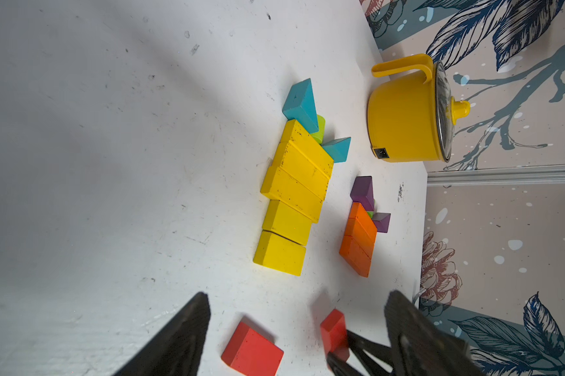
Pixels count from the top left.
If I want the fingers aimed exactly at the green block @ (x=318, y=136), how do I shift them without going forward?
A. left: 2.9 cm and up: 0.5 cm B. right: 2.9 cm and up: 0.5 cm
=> B. right: 2.9 cm and up: 0.5 cm
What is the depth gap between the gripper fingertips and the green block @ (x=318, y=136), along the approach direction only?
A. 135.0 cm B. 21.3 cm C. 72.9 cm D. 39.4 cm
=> B. 21.3 cm
